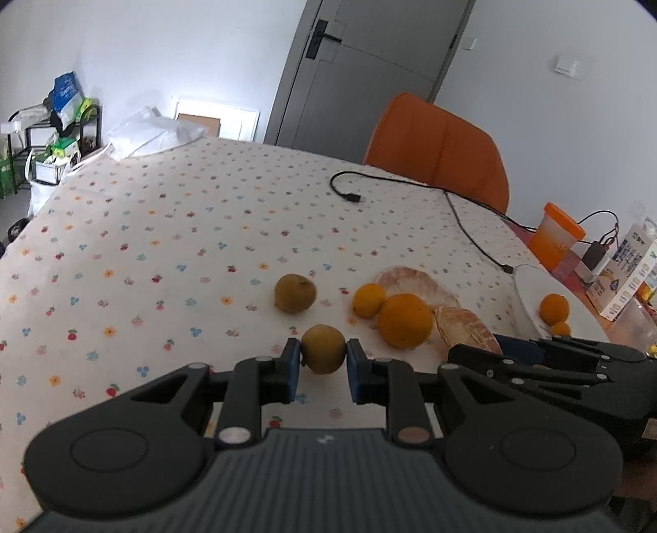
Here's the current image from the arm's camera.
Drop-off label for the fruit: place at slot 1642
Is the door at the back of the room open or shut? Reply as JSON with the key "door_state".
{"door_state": "shut"}
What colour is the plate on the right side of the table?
The plate is white.
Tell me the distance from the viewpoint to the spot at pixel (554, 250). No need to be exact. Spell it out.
Forty-five centimetres
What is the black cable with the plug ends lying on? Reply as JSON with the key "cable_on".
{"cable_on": "table"}
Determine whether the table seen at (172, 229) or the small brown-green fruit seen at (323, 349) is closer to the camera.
The small brown-green fruit
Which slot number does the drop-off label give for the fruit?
The label says the fruit should go at slot 1642.
